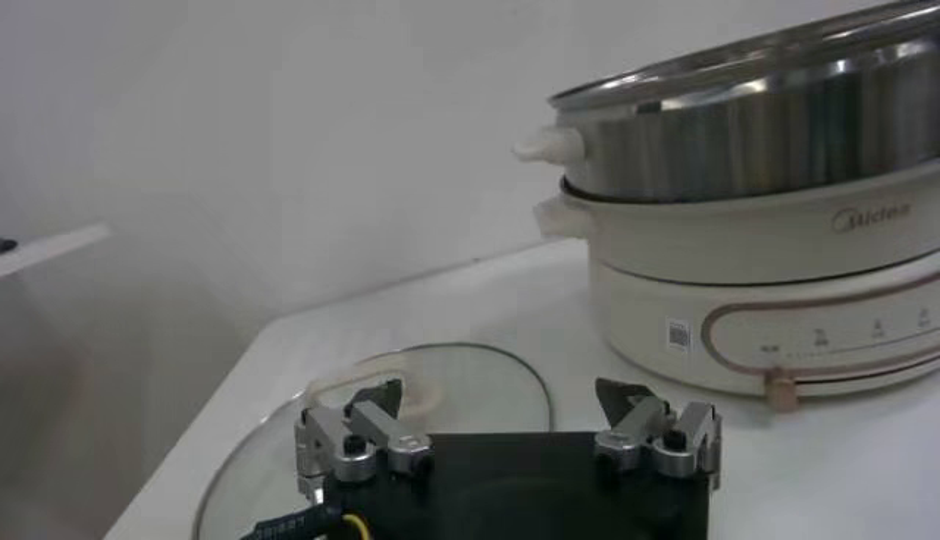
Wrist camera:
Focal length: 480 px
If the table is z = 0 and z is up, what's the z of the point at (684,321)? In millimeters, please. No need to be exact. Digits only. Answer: 65
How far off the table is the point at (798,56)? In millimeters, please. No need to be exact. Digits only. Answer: 217
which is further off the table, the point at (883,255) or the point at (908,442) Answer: point at (883,255)
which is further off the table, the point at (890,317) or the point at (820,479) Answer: point at (890,317)
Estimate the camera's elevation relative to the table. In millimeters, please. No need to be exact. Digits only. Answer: 242
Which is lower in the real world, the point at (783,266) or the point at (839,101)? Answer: point at (783,266)
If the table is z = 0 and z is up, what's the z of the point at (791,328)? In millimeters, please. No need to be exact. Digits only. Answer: 64
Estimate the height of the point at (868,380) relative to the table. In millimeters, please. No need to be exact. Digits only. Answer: 21
